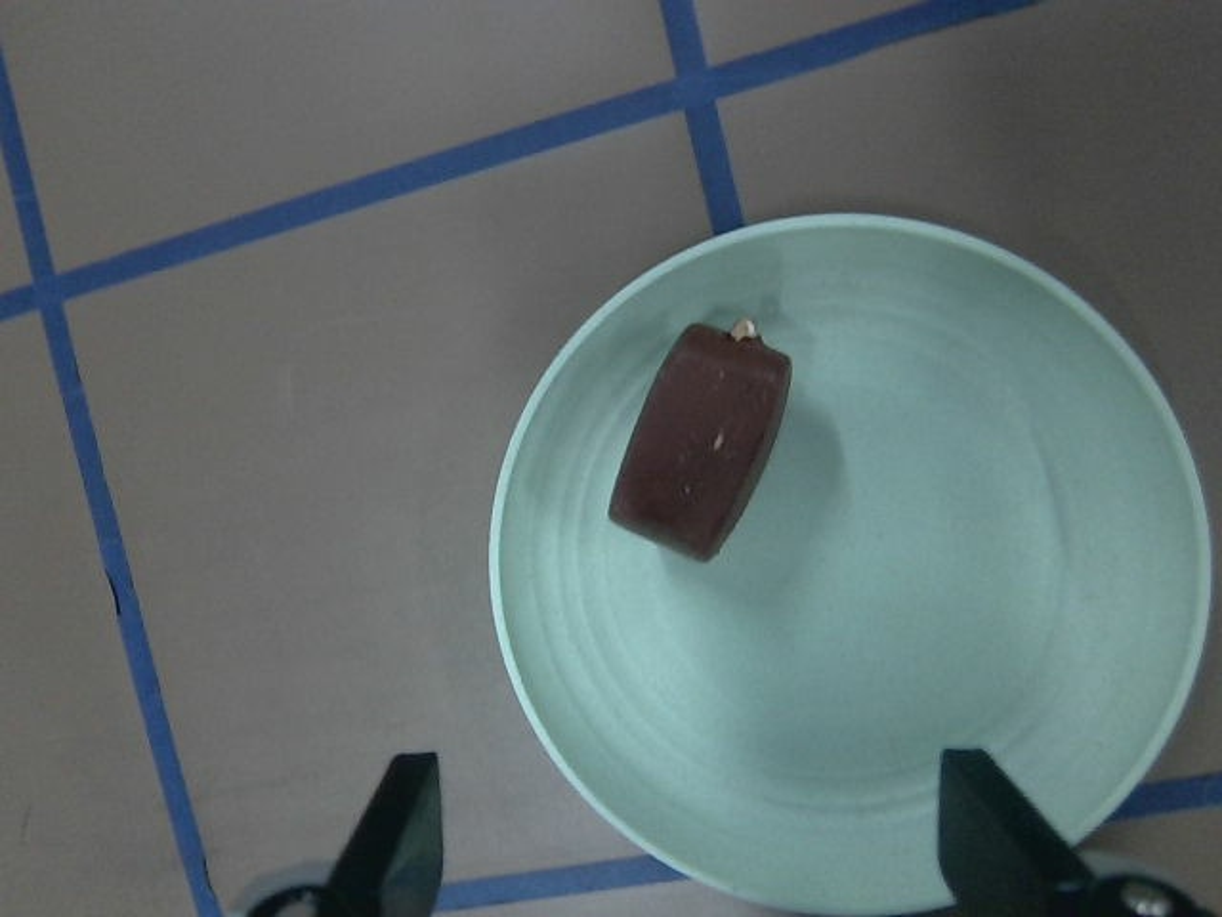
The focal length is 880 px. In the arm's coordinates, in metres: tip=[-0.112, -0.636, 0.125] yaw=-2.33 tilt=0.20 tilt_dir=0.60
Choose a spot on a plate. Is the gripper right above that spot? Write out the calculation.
Plate: at (965, 558)
Going straight down, the gripper lands at: (728, 618)
Offset right in the picture ≈ 0.071 m
Offset up in the picture ≈ 0.020 m
Picture right, in the arm's axes = (cos(yaw), sin(yaw)) = (cos(-2.33), sin(-2.33)) = (-0.688, -0.725)
Picture up, in the arm's axes = (-sin(yaw), cos(yaw)) = (0.725, -0.688)
Move = offset right * picture right + offset up * picture up = 0.071 * (-0.688, -0.725) + 0.020 * (0.725, -0.688) = (-0.034, -0.065) m
New position = tip + move = (-0.112, -0.636) + (-0.034, -0.065) = (-0.146, -0.701) m
Length of the move = sqrt((-0.034)^2 + (-0.065)^2) = 0.073 m
Lined up (within 0.02 m)? 0.073 >= 0.02, so no
